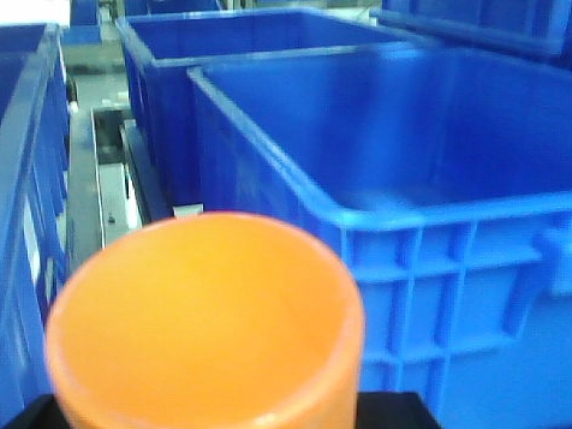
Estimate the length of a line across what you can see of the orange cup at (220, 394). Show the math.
True size ≈ 4.1 cm
Opposite edges: (55, 394), (356, 394)
Size in the image = 356 - 55 = 301 px
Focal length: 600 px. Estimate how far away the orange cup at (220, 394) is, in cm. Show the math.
Depth = focal length * true size / size in the image = 600 * 4.1 / 301 = 8.2 cm
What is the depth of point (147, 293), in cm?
8.8
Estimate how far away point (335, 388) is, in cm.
7.6
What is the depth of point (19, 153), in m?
0.334
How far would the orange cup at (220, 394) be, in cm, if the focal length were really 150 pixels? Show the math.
Depth = focal length * true size / size in the image = 150 * 4.1 / 301 = 2.0 cm
